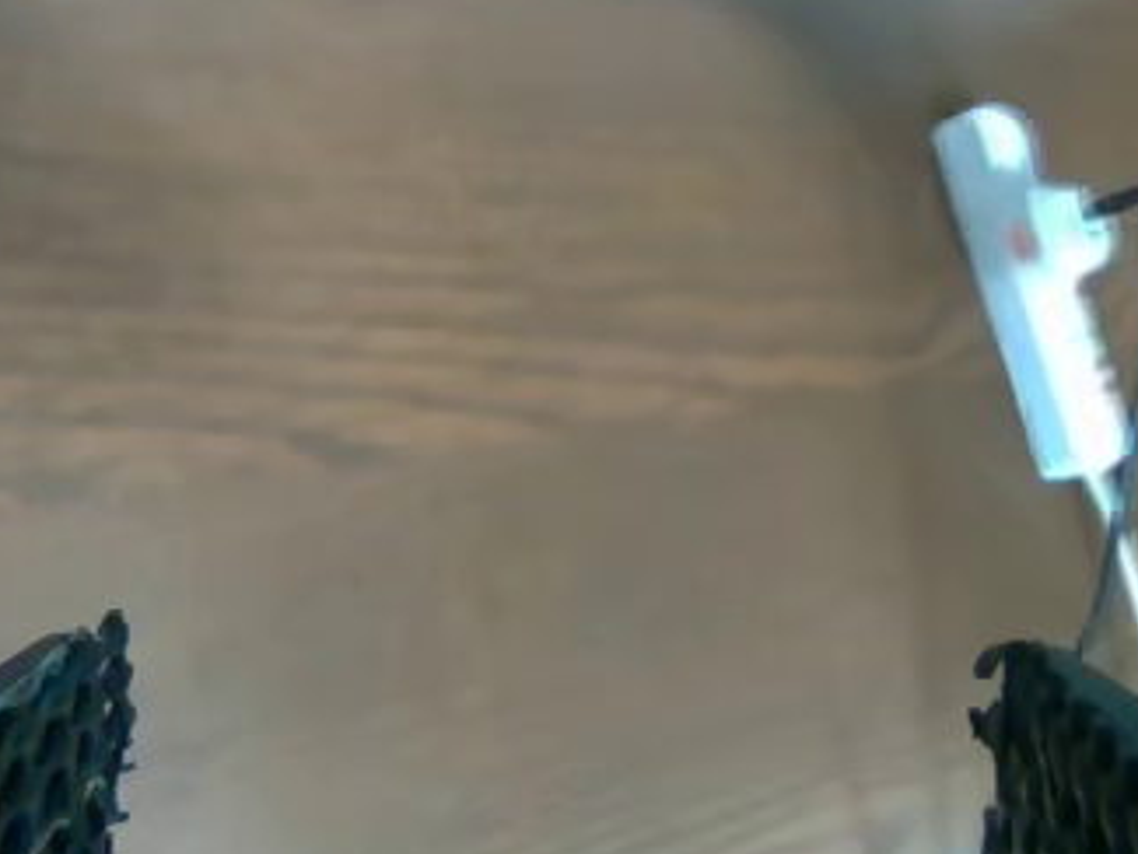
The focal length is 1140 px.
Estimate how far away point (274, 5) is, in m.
0.406
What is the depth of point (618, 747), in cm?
39.6
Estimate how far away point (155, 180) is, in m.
0.358
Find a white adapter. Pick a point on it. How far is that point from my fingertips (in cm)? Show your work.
Where the fingertips would meet: pixel (575, 706), depth ≈ 9.5 cm
White adapter: pixel (1041, 243), depth ≈ 58.8 cm
Forward = object depth - fingertip depth = 58.8 - 9.5 = 49.3 cm
Right of the fingertips ≈ 23.6 cm
Down from the fingertips ≈ -6.5 cm
Straight-line distance = √(forward² + right² + down²) = √(49.3² + 23.6² + (-6.5)²) = 55.0 cm
